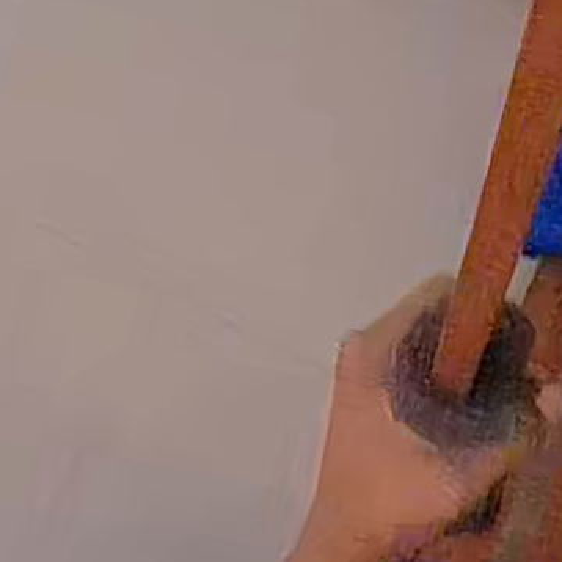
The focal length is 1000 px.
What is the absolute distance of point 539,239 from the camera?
69.4 centimetres

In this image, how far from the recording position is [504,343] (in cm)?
40.9

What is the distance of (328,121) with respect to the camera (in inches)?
36.39

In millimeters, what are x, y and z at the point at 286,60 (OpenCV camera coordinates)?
(4, -201, 901)

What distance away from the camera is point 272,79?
0.903 metres

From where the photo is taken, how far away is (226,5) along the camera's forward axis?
0.855 meters

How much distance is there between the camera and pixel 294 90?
915 mm

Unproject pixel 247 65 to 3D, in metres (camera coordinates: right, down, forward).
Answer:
(-0.031, -0.193, 0.889)

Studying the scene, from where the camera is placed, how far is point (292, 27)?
0.890 metres

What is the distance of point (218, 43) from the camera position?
86.8cm

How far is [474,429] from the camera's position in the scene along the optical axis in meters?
0.408
